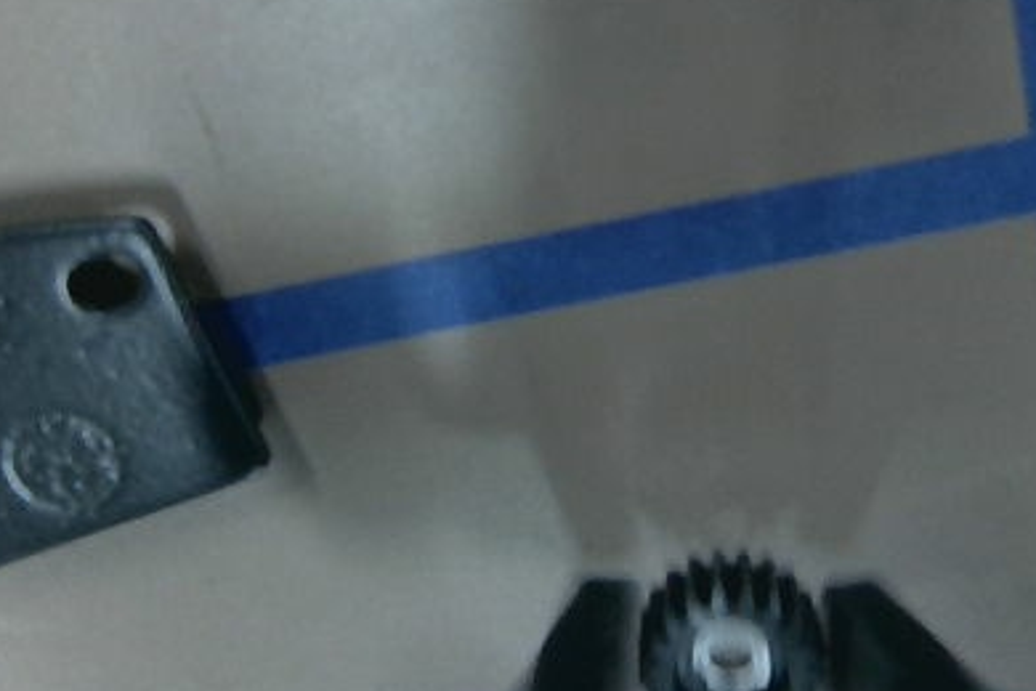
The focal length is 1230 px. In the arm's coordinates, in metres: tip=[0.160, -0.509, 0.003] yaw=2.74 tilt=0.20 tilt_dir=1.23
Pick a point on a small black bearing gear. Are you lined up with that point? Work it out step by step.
Small black bearing gear: at (734, 647)
Spot straight below the gripper: (726, 639)
Error right in the image ≈ 0.000 m
Error up in the image ≈ 0.007 m
Image right, in the arm's axes = (cos(yaw), sin(yaw)) = (cos(2.74), sin(2.74)) = (-0.920, 0.391)
Image up, in the arm's axes = (-sin(yaw), cos(yaw)) = (-0.391, -0.920)
Move = error right × image right + error up × image up = 0.000 × (-0.920, 0.391) + 0.007 × (-0.391, -0.920) = (-0.003, -0.006) m
Target = tip + move = (0.160, -0.509) + (-0.003, -0.006) = (0.157, -0.515) m
Distance to move = √((-0.003)² + (-0.006)²) = 0.007 m
Lined up (within 0.02 m)? 0.007 < 0.02, so yes
